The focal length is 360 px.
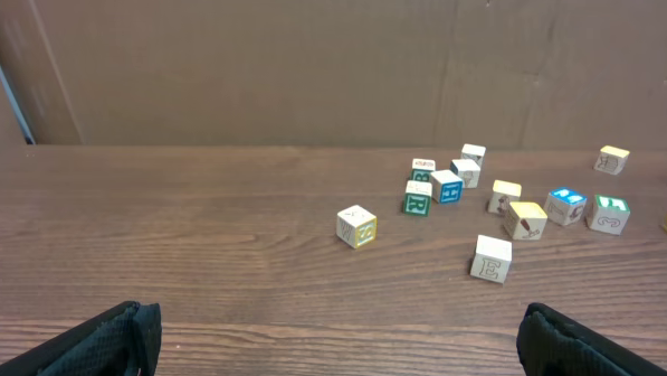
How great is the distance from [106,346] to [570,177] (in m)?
0.606

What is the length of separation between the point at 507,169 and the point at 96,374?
57.8 centimetres

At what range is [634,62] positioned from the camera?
557 mm

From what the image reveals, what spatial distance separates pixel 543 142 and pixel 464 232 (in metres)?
0.322

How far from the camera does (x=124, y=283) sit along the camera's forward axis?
33.4 cm

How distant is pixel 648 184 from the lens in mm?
517

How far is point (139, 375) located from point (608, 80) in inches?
27.96

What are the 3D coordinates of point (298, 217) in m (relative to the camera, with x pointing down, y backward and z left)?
(0.036, -0.436, 0.042)

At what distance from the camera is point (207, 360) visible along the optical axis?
0.267 meters

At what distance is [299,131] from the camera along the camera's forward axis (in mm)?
642

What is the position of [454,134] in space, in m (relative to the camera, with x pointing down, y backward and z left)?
(-0.090, -0.624, -0.205)

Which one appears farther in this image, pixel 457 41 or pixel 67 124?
pixel 67 124

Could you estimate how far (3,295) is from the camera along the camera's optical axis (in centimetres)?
32.0

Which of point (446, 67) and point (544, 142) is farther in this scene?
point (544, 142)

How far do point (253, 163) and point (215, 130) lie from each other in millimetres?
143

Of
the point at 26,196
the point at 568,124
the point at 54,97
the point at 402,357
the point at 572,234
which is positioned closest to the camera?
the point at 402,357

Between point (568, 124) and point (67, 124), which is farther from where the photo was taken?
point (67, 124)

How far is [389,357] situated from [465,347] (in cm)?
6.1

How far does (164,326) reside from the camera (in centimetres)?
29.3

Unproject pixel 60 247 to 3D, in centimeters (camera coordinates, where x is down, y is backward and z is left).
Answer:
(6.5, -38.0, 29.5)

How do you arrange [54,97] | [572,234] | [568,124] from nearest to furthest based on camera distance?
1. [572,234]
2. [568,124]
3. [54,97]

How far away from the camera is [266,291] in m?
0.330

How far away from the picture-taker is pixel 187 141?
67.0cm
